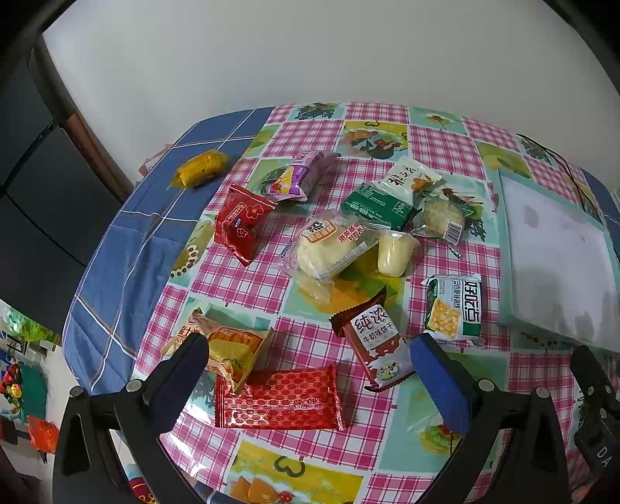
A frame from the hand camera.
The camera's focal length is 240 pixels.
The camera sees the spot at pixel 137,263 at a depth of 30.8 centimeters.
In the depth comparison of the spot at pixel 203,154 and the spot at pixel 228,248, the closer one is the spot at pixel 228,248.
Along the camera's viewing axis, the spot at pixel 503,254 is 20.1 centimeters out.
